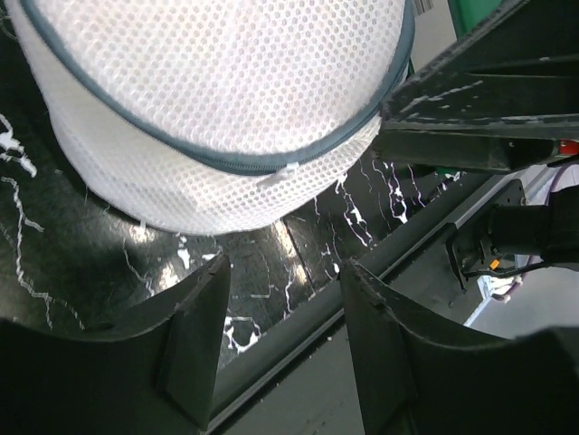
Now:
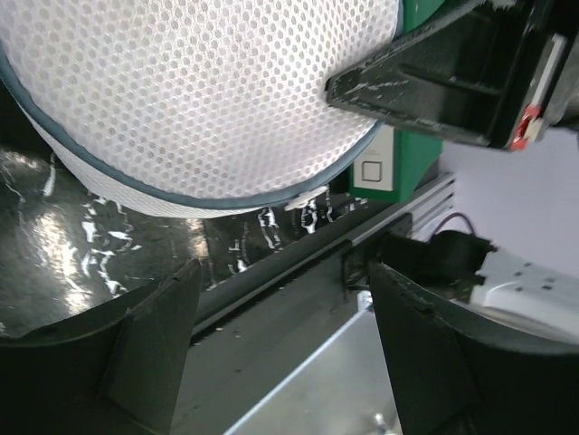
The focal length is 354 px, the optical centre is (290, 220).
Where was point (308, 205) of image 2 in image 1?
[394, 193]
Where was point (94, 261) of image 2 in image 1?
hidden
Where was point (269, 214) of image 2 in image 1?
[354, 211]
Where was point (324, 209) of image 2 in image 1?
[412, 195]
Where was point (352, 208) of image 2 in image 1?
[445, 188]
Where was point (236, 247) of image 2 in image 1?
[328, 251]
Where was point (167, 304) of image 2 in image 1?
on the gripper
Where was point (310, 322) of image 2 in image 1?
hidden
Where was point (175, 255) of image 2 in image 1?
[268, 268]
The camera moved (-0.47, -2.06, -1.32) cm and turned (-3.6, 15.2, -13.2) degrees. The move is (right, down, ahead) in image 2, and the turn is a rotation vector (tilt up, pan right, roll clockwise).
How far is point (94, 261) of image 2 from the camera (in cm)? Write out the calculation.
Same point in image 1: hidden, so can't triangulate
Depth by eye ≈ 24.1 cm
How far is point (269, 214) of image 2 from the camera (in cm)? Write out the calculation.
Same point in image 1: (354, 211)
Lens distortion: small
Without the rotation = (354, 211) rotated by (3.6, -15.2, 13.2) degrees = (263, 193)
Parallax in y = 193 - 214 = -21 px
Pixels from centre = 193 - 220 = -27 px
Depth = (focal length × move down - pixels from centre × move ahead) / parallax = (354 × (-2.06) - (-27) × (-1.32)) / (-21) = (-729.24 - 35.64) / (-21) = -764.88 / (-21) = 36.4 cm
